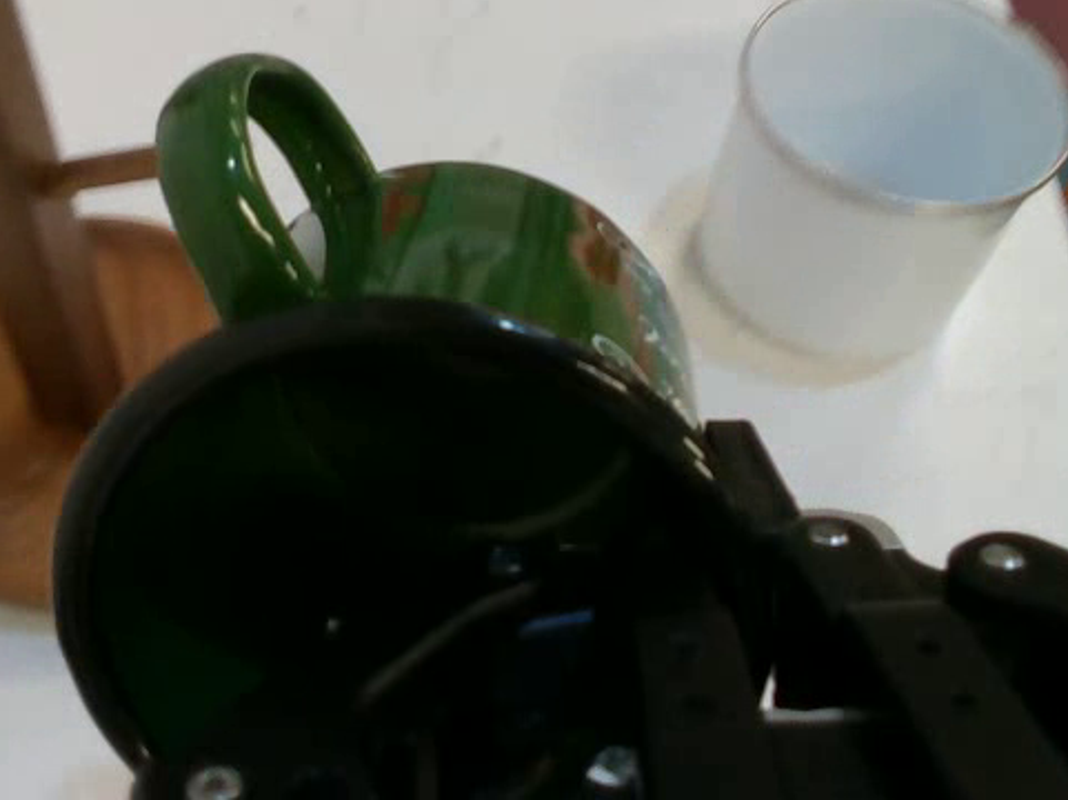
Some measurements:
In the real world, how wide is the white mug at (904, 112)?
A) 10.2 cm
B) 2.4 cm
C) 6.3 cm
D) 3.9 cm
A
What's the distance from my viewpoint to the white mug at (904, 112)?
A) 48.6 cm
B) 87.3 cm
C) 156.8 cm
A
